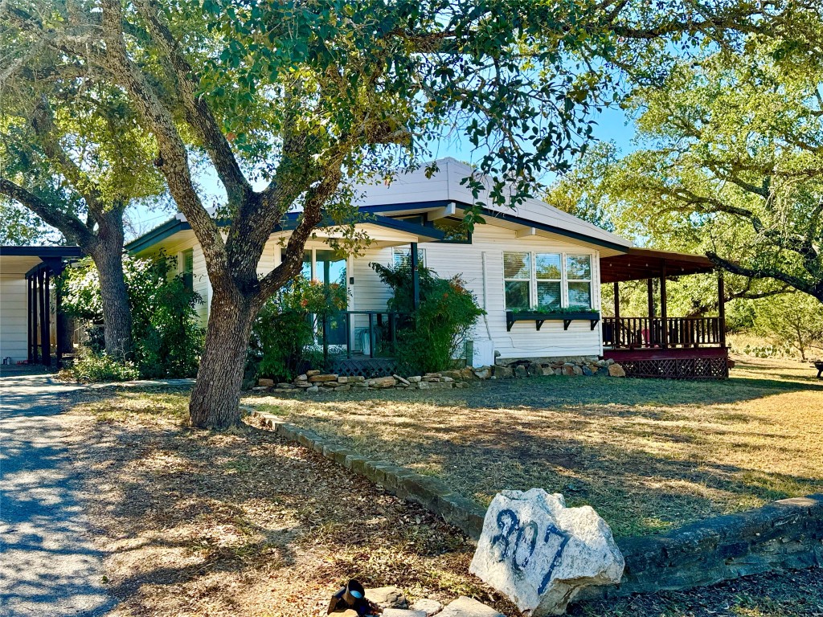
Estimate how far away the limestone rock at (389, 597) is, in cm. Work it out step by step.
Edge pixels: (365, 597), (405, 597)
Actual size ≈ 19.2 cm
Size in the image = 405 - 365 = 40 px
Focal length ≈ 660 px
Distance = focal length · actual size / size in the image = 660 · 19.2 / 40 = 316.8 cm
